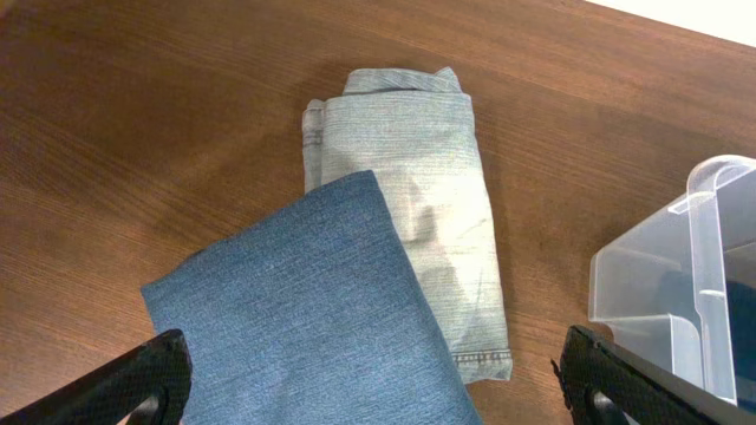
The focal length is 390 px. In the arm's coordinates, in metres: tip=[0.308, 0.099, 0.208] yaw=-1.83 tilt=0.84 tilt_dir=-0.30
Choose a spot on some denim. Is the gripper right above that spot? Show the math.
Denim: at (295, 305)
Spot straight below the gripper: (364, 361)
Gap right in the picture: about -0.042 m
Gap up in the picture: about 0.031 m
Picture right, in the arm's axes = (cos(yaw), sin(yaw)) = (cos(-1.83), sin(-1.83)) = (-0.256, -0.967)
Picture up, in the arm's axes = (-sin(yaw), cos(yaw)) = (0.967, -0.256)
Move = gap right * picture right + gap up * picture up = -0.042 * (-0.256, -0.967) + 0.031 * (0.967, -0.256) = (0.041, 0.033) m
Goal = tip + move = (0.308, 0.099) + (0.041, 0.033) = (0.349, 0.132) m
Distance to move = sqrt(0.041^2 + 0.033^2) = 0.053 m
Lined up (within 0.02 m)? 0.053 >= 0.02, so no
